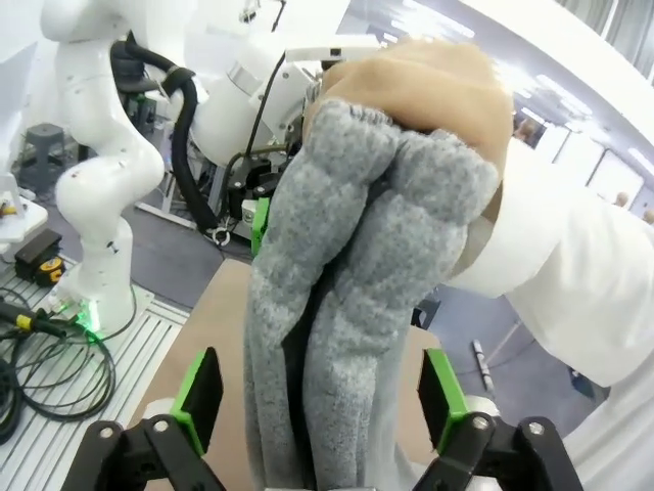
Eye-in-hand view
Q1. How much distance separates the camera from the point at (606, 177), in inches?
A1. 157.7 in

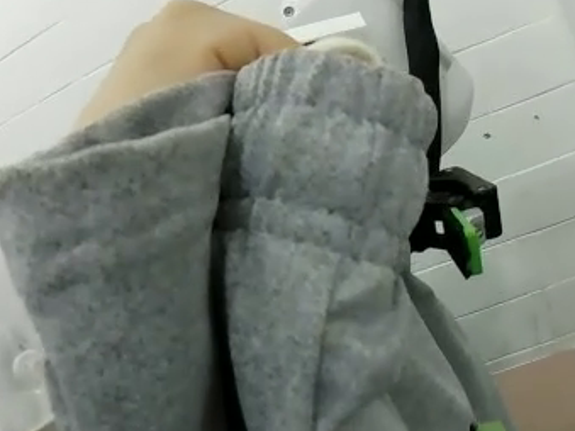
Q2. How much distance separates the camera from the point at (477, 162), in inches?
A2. 67.6 in

